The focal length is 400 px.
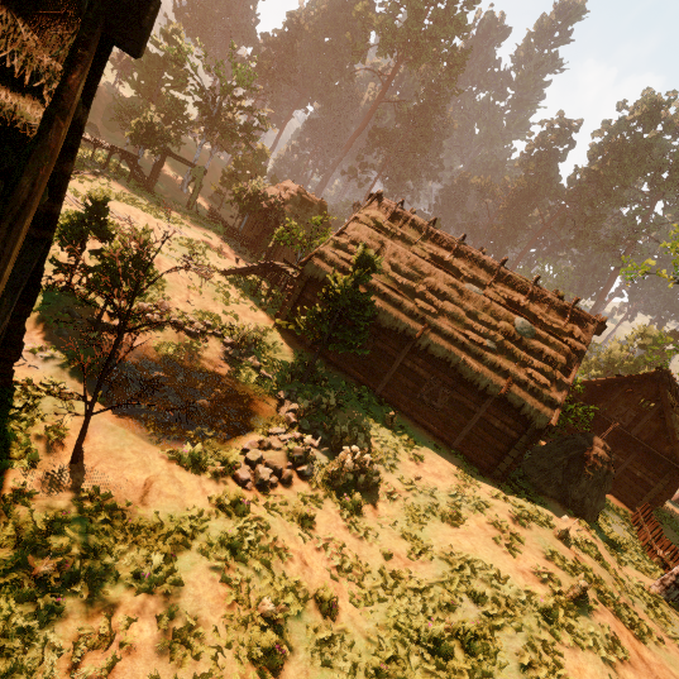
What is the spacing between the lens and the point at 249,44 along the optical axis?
67.6 m

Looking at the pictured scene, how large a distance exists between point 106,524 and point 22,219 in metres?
6.79

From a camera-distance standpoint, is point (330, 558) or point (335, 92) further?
point (335, 92)

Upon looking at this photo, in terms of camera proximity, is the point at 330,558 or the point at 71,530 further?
the point at 330,558

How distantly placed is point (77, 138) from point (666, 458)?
31.4 metres

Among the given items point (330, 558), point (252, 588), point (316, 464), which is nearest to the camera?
point (252, 588)

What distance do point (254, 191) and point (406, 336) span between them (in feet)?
65.7

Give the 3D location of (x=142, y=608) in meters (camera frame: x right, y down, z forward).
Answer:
(-3.09, 4.21, 6.15)

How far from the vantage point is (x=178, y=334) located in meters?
15.4

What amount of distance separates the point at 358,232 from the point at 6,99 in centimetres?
1799

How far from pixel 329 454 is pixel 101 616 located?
28.8 feet

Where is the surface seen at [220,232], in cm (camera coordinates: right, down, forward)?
(-979, -880, 3286)

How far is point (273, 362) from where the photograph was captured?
17.4 m

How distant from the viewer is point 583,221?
221 ft

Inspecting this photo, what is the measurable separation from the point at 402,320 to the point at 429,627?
454 inches

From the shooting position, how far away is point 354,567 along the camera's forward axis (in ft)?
31.8

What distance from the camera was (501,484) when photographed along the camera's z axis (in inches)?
656

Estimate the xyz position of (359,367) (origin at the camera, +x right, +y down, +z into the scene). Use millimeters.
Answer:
(903, 1298, 18810)

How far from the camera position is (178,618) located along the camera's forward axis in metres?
6.28

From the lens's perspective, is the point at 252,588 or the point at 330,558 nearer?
the point at 252,588

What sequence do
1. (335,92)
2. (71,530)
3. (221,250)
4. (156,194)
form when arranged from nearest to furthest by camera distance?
1. (71,530)
2. (221,250)
3. (156,194)
4. (335,92)

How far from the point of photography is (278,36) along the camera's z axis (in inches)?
2424

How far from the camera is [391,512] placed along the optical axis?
12522mm
